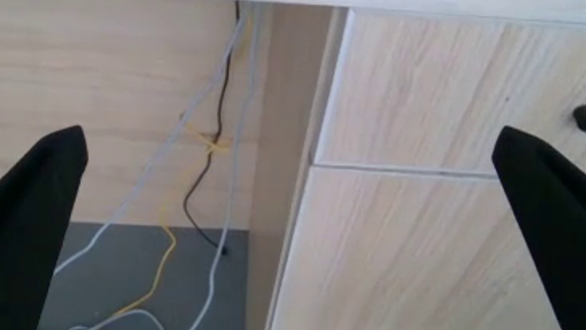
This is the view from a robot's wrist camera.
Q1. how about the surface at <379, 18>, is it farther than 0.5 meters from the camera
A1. nope

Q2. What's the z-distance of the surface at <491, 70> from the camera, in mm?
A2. ~334 millimeters

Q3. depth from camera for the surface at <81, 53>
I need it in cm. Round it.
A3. ~90 centimeters

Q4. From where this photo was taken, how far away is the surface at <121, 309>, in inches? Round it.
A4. ~44 inches

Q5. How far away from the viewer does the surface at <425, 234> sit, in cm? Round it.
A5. ~49 centimeters

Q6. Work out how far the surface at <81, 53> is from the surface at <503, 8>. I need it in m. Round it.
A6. ~0.77 meters

